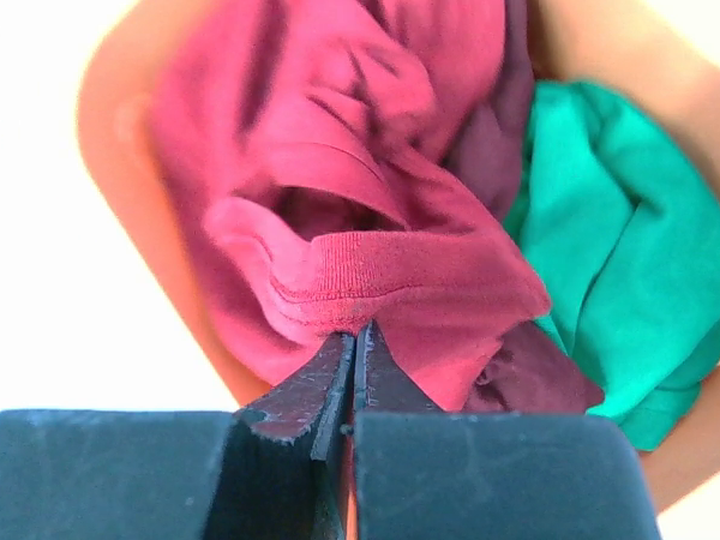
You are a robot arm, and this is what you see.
Which would the camera see as farther away: the point at [438, 202] or the point at [189, 221]?

point at [189, 221]

Please determine how far apart the point at [438, 202] and the point at [41, 413] are. Answer in m.

0.182

Find the real distance, not the image one, between the point at [60, 175] and the point at [425, 23]. Answer in m.

0.268

Which of the point at [317, 7] and the point at [41, 413] is the camera farther from?

point at [317, 7]

Say how far the point at [317, 7] is from the point at [49, 135]. Answer in m.

0.197

Distance of the point at [49, 135] from the lens in m?

0.305

Depth reading at the point at [425, 23] in m?

0.226

